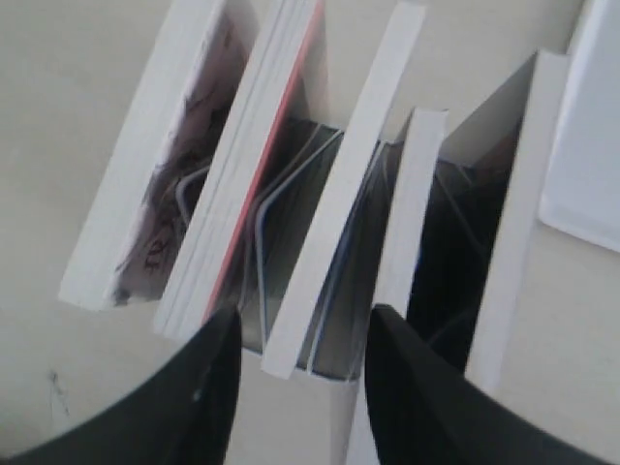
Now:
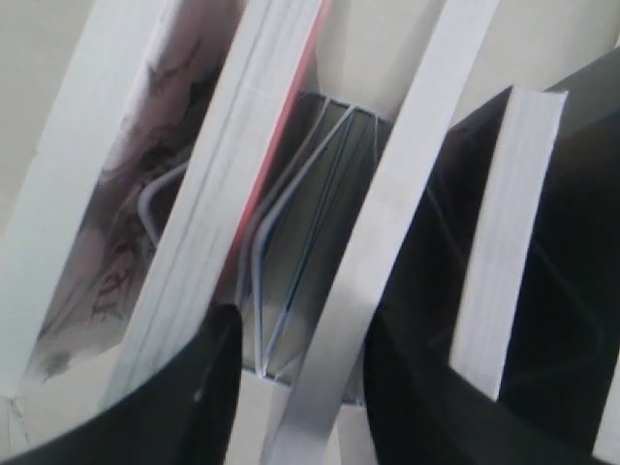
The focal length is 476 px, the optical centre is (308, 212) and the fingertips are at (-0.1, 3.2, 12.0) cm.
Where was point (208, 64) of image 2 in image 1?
[223, 97]
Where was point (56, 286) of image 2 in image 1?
[126, 240]
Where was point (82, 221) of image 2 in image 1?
[143, 196]
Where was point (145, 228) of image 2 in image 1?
[180, 210]
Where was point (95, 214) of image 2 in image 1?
[151, 193]
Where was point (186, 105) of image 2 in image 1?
[208, 125]
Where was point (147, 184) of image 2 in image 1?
[182, 178]
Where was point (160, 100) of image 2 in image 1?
[191, 121]
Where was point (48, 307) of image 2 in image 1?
[121, 253]
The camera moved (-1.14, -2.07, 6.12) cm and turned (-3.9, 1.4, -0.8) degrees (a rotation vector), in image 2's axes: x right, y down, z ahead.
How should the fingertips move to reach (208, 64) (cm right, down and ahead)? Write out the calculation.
In image 1: (223, 97)
Lens distortion: small
Corrected for the turn = (223, 97) rotated by (3.9, -1.4, 0.8) degrees = (211, 60)
Disparity in y = 60 - 64 = -4 px, too small to triangulate
Estimated depth ≈ 15.3 cm
Right of the camera = (x - centre x) * depth / focal length = (208 - 308) * 15.3 / 476 = -3.2 cm
Down from the camera = (y - centre y) * depth / focal length = (64 - 212) * 15.3 / 476 = -4.8 cm
From the fingertips = (right, down, depth) - fingertips = (-3.2, -4.8, 15.3) - (-0.1, 3.2, 12.0) = (-3.1, -8.0, 3.3) cm
Would closing now pinch that exact spot? no
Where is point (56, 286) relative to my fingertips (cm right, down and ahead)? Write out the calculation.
In image 1: (126, 240)
Lens distortion: small
Corrected for the turn = (126, 240) rotated by (3.9, -1.4, 0.8) degrees = (113, 205)
Disparity in y = 205 - 286 = -81 px
Pixels from centre = 205 - 212 = -7 px
Depth = (focal length * move down - pixels from centre * move ahead) / disparity = (476 * (-2.07) - (-7) * 6.12) / (-81) = (-985.32 - (-42.84)) / (-81) = -942.48 / (-81) = 11.6 cm
Right of the camera = (x - centre x) * depth / focal length = (56 - 308) * 11.6 / 476 = -6.1 cm
Down from the camera = (y - centre y) * depth / focal length = (286 - 212) * 11.6 / 476 = 1.8 cm
From the fingertips = (right, down, depth) - fingertips = (-6.1, 1.8, 11.6) - (-0.1, 3.2, 12.0) = (-6.0, -1.4, -0.4) cm
Would closing now pinch that exact spot? no
